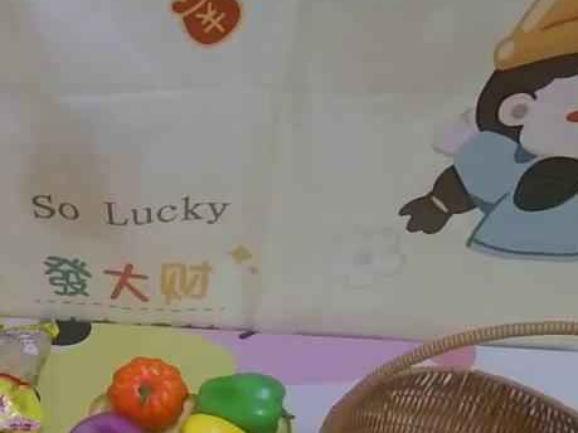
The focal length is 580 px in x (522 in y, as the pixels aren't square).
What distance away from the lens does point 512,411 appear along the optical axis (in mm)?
558

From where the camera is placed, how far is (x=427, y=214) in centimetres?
65.2

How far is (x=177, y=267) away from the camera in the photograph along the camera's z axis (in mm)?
661

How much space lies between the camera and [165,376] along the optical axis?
0.568 metres

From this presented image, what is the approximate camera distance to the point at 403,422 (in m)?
0.565

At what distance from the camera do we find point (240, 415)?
542 millimetres

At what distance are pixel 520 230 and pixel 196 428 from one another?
0.392m

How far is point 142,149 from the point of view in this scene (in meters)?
0.577

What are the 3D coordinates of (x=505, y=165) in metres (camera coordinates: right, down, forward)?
(0.195, -0.047, 0.616)

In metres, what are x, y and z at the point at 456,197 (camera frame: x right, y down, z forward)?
(0.161, -0.016, 0.639)

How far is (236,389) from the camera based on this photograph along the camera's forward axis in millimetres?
553

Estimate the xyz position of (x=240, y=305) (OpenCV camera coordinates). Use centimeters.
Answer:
(-5.8, 12.0, 70.4)

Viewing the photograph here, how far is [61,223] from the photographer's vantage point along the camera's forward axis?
0.612 meters
